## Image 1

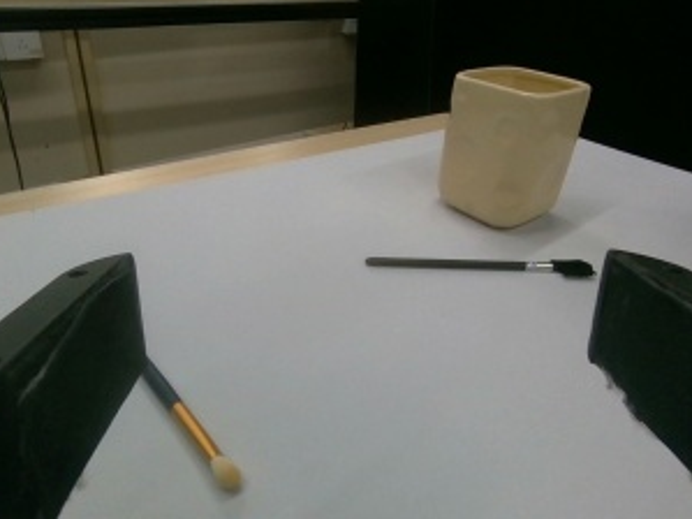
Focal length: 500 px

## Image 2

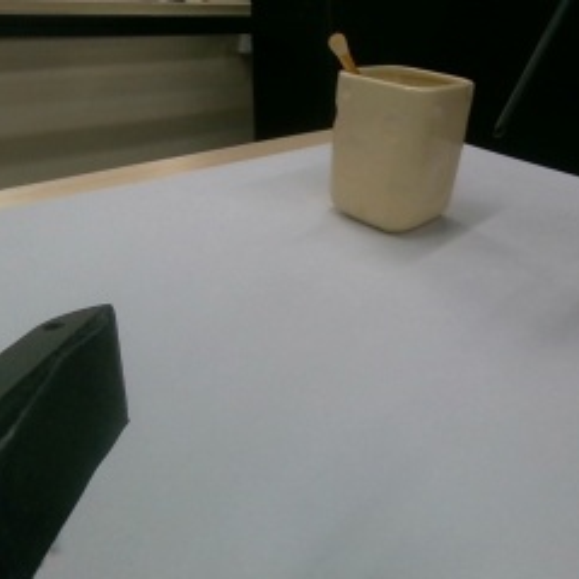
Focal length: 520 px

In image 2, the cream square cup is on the right.
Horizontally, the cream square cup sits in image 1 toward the right.
